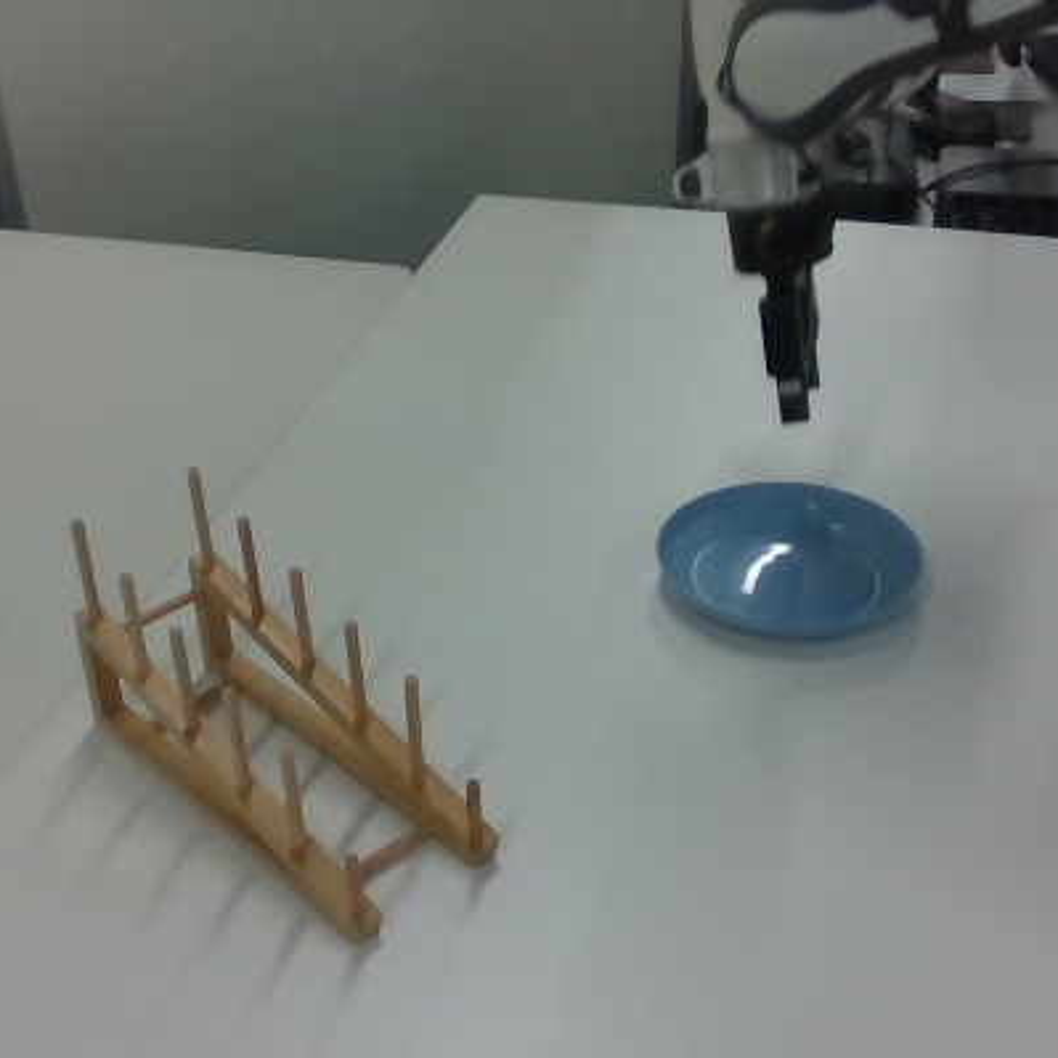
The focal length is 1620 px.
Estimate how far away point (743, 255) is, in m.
1.228
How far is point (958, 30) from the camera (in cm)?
98.5
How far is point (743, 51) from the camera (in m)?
1.060
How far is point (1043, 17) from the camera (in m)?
0.959
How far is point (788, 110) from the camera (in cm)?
105.7
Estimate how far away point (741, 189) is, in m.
1.197
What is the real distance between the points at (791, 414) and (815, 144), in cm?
19.8
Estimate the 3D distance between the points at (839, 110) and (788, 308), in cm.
17.6
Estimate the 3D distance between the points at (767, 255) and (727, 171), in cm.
7.0
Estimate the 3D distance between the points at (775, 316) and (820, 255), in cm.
6.4
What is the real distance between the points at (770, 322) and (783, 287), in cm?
3.7
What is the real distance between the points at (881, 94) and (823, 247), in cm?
14.9
